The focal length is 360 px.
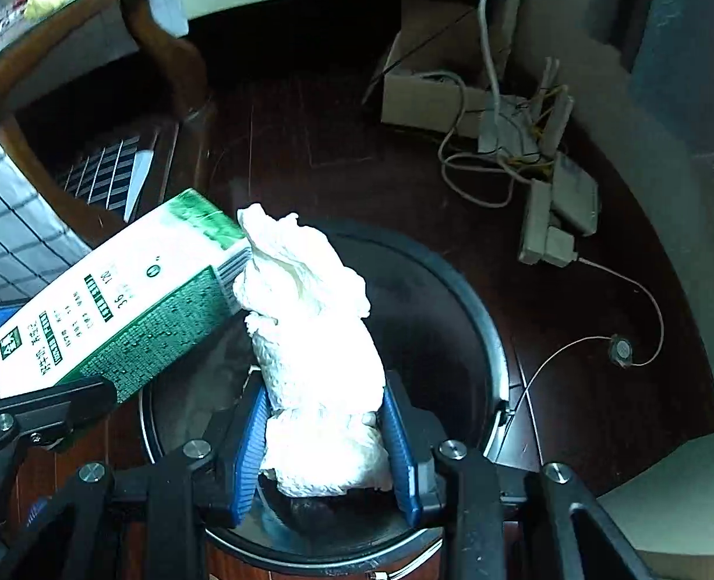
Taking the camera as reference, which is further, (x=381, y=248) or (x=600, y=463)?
(x=600, y=463)

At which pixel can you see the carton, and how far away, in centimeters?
(126, 297), 11.2 centimeters

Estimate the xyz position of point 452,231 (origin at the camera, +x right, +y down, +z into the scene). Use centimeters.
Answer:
(15.3, -9.2, 54.9)

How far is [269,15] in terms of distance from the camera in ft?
2.155

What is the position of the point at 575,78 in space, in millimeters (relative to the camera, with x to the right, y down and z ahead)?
(464, -429, 540)

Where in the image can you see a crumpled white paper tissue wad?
[312,332]

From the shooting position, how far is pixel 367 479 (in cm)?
8.7

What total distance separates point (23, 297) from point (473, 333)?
0.405 meters

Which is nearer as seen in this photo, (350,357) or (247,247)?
(350,357)

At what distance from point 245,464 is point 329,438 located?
0.025 meters

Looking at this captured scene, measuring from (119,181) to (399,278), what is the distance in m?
0.555

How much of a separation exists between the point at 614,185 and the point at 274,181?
0.648 m

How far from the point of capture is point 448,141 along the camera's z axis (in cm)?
63.8

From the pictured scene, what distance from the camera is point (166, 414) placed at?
0.211 metres

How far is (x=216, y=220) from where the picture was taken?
135 mm

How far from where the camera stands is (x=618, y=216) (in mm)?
529

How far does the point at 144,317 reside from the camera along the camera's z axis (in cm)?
11.0

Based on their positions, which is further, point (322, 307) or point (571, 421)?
point (571, 421)

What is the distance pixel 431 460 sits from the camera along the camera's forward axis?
2.82 inches
